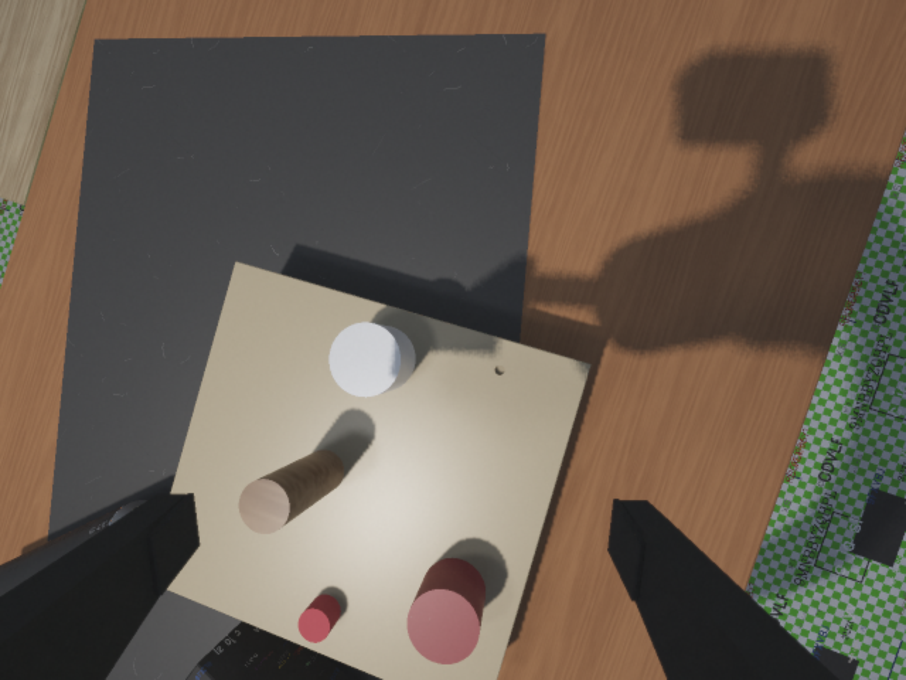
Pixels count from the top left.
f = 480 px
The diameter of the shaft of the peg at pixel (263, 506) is 22 mm.
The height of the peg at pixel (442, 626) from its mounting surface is 33 mm.
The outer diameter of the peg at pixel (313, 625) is 17 mm.
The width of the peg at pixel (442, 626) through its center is 32 mm.
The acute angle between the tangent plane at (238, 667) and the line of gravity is 0°.
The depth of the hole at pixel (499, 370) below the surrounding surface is 4 mm.
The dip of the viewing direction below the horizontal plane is 81°.
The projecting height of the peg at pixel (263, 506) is 59 mm.
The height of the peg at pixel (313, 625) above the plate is 14 mm.
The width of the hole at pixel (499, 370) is 5 mm.
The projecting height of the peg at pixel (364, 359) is 30 mm.
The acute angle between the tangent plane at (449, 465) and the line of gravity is 90°.
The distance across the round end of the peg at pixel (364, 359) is 34 mm.
